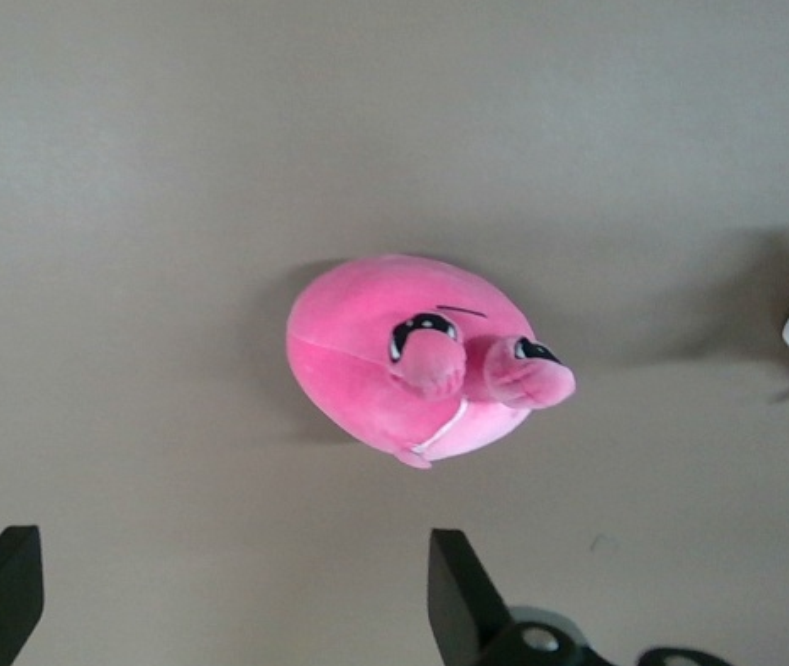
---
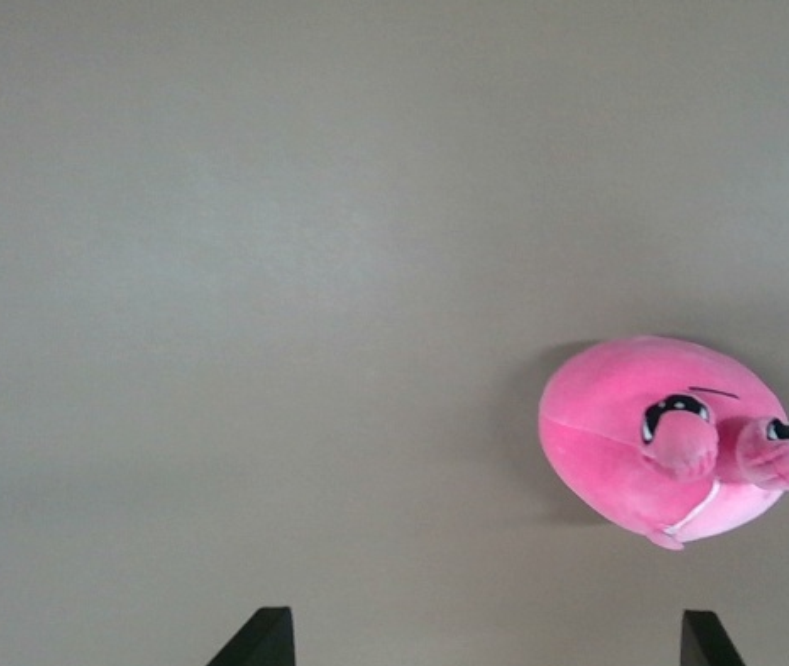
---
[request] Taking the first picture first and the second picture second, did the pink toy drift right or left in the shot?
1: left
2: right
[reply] 2
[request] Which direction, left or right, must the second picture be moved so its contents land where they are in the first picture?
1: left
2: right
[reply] 1
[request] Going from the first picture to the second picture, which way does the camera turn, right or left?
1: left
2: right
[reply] 1
